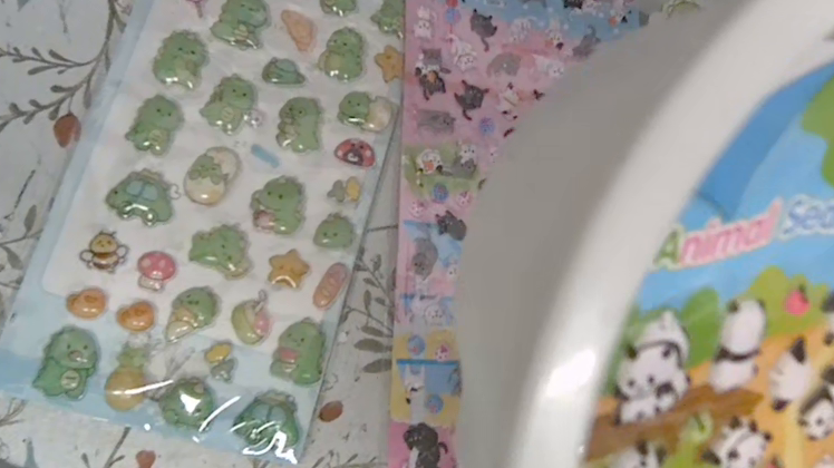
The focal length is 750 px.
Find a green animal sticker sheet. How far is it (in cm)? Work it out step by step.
Pixel: (170, 327)
Endpoints: (98, 104), (371, 200)
Span in the image = √((371 − 98)² + (200 − 104)²) = 289 px
Physical span ≈ 9.3 cm
Depth = focal length × physical span ÷ span in the image = 750 × 9.3 ÷ 289 = 24.1 cm
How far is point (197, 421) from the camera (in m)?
0.23
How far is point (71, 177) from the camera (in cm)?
23.9
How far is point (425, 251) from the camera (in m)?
0.26
